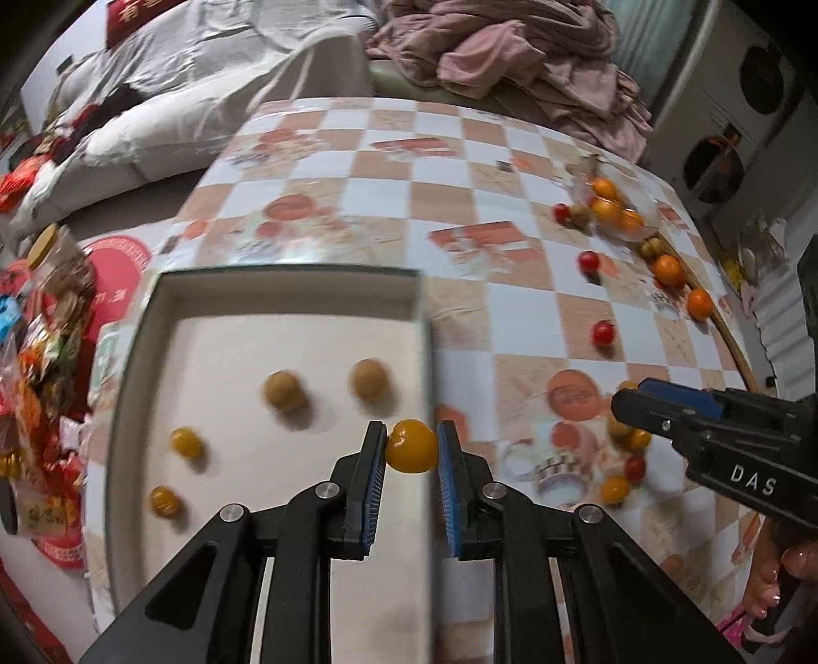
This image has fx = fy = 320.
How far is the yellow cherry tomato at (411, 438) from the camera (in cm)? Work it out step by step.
Physical size ≈ 2.0 cm
Endpoints: (411, 419), (411, 473)
Size in pixels = 473 − 419 = 54 px
Depth = focal length × physical size / size in pixels = 320 × 2.0 / 54 = 11.9 cm
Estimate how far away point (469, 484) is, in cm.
7.7
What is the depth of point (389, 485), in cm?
17.5
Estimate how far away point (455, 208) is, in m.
0.28
